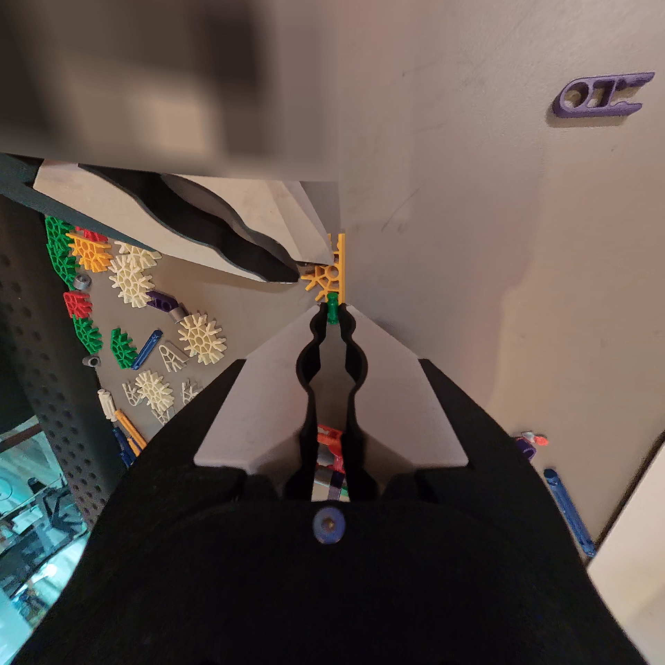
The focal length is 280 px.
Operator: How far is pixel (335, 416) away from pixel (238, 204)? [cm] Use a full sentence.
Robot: The 3D distance between pixel (335, 416) and pixel (238, 204) comes to 14.0cm.
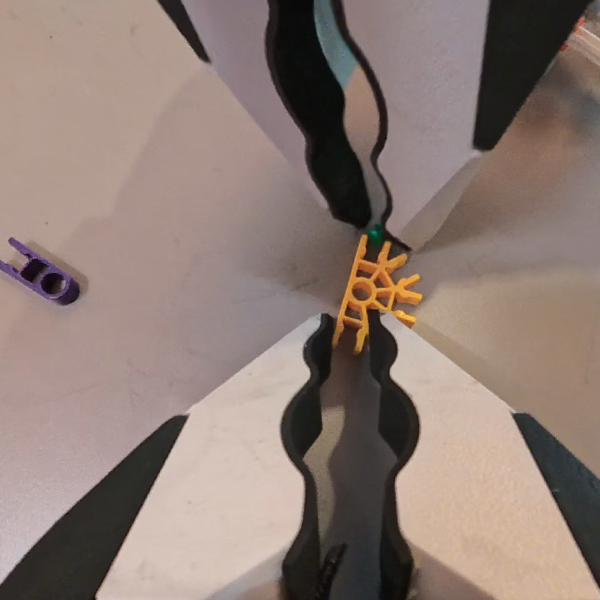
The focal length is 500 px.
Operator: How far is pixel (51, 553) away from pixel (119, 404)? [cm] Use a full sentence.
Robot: The 3D distance between pixel (51, 553) and pixel (119, 404) comes to 8.2cm.
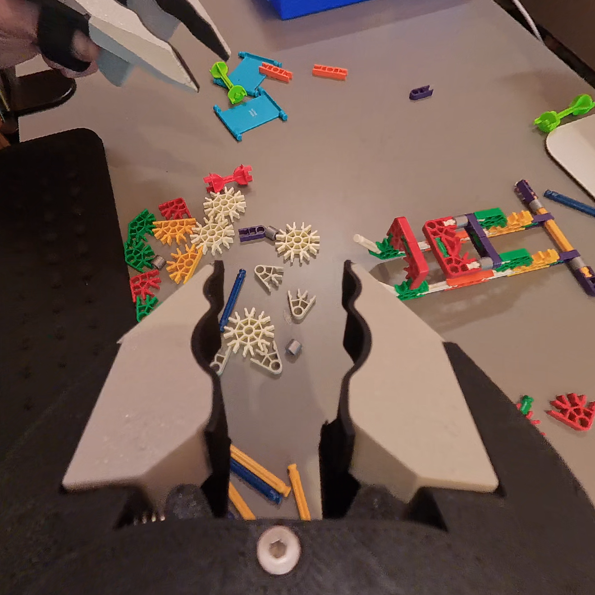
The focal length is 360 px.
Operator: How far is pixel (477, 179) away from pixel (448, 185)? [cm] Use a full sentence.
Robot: The 3D distance between pixel (477, 179) and pixel (448, 185) comes to 2.8cm.
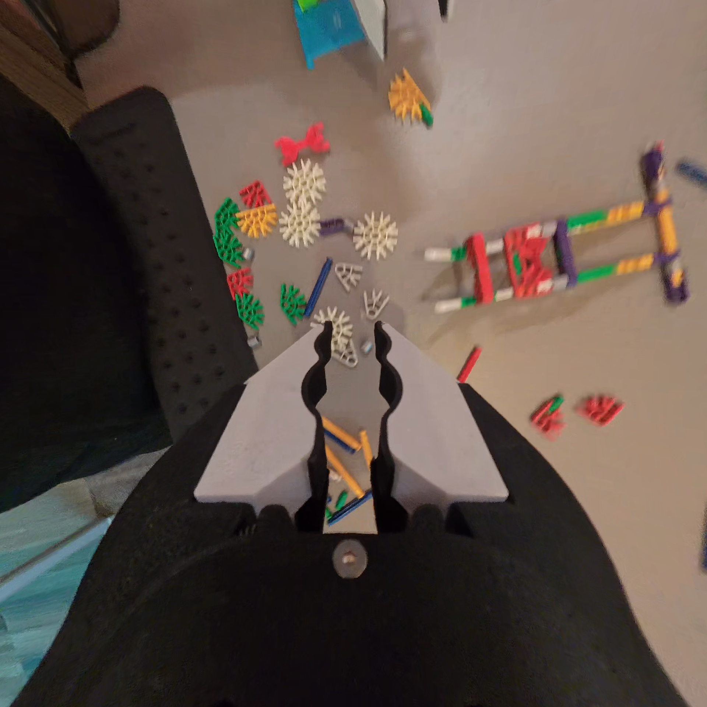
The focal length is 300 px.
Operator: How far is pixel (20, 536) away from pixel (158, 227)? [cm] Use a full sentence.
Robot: The 3D distance between pixel (20, 536) and pixel (158, 227) comes to 235.7cm.
